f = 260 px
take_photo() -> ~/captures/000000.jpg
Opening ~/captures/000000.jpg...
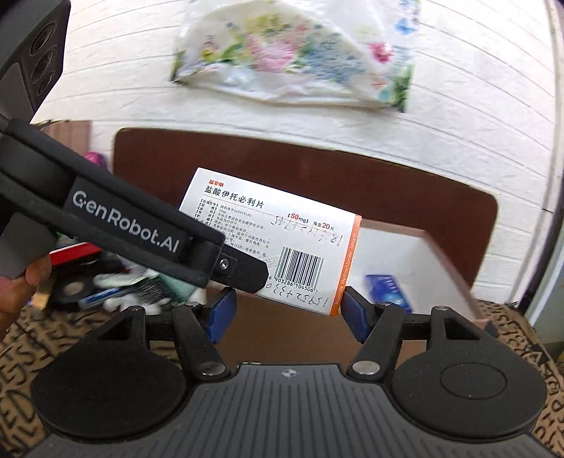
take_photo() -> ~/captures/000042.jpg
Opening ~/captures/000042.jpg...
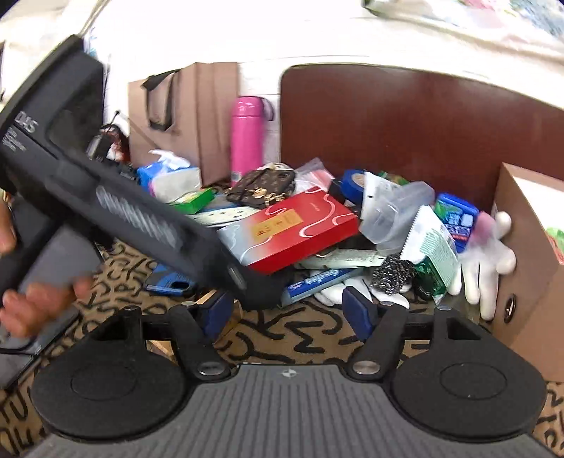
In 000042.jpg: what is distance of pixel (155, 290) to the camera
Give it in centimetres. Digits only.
25.3

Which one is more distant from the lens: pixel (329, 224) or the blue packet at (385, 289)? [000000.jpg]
blue packet at (385, 289)

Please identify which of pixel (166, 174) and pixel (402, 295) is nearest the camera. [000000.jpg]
pixel (402, 295)

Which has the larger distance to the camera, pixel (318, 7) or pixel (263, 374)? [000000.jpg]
pixel (318, 7)

